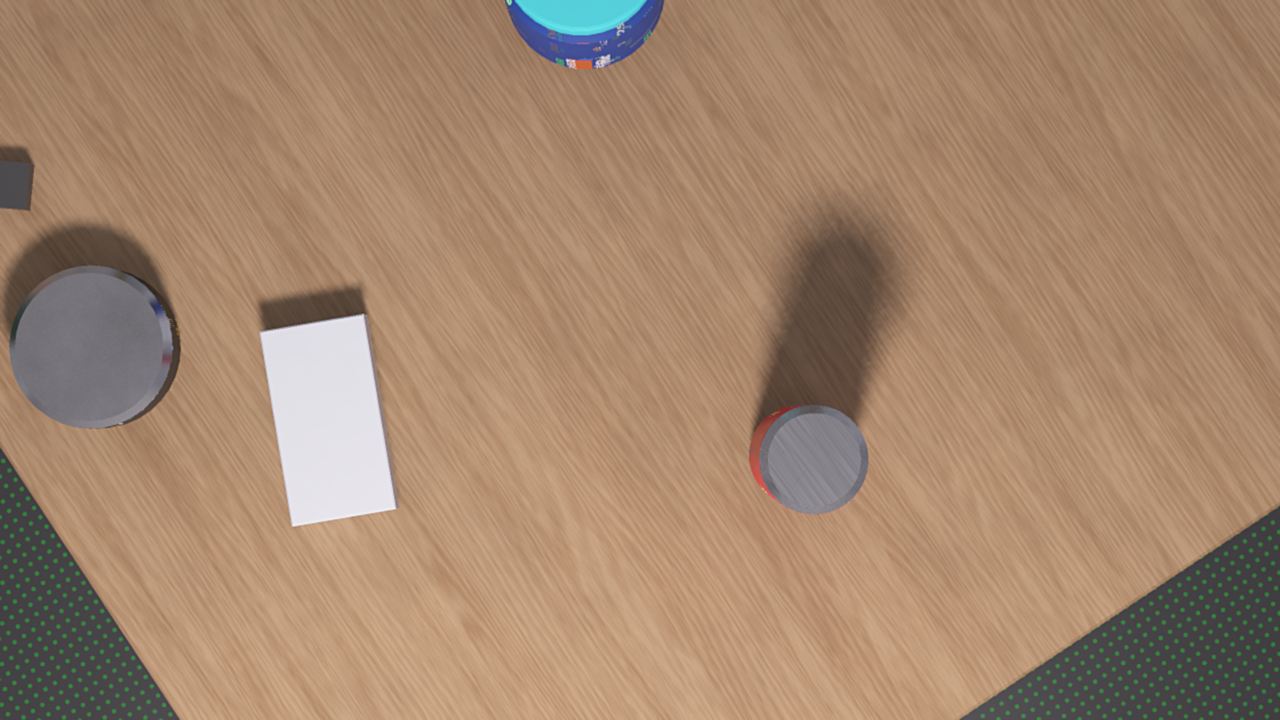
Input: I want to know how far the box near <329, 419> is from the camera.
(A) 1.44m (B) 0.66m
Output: (A) 1.44m
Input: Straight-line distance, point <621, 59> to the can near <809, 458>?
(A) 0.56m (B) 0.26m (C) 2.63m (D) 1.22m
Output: (B) 0.26m
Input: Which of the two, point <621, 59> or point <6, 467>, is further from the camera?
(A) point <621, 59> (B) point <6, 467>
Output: (B) point <6, 467>
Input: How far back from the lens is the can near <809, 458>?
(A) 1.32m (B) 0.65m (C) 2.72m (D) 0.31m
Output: (A) 1.32m
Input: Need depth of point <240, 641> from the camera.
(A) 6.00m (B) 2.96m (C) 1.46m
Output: (C) 1.46m
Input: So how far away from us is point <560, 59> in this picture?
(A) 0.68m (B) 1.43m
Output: (B) 1.43m
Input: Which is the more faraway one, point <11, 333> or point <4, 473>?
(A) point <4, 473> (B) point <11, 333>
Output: (A) point <4, 473>
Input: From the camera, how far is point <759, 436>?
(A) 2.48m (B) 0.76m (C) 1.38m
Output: (C) 1.38m
